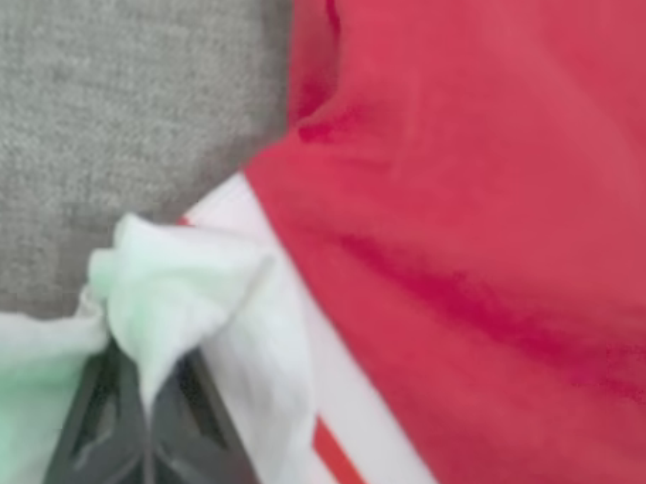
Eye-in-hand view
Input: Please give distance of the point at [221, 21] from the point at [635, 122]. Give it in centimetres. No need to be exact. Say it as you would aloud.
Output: eight centimetres
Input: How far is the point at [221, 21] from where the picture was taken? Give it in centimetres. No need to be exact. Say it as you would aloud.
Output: ten centimetres
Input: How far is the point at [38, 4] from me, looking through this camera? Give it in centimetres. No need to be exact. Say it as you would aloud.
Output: nine centimetres
